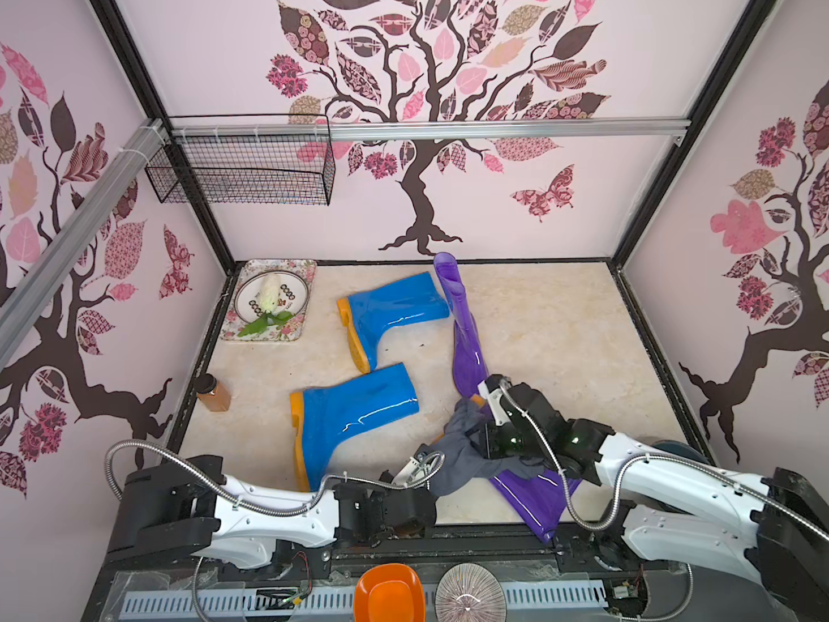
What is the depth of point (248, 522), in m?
0.463
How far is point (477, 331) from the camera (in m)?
1.050
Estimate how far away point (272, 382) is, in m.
0.986
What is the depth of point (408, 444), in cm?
89.1
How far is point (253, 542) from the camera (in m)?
0.586
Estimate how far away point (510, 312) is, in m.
1.118
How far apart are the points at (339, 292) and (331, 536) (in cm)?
71.3
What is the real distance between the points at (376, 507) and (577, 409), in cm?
54.5
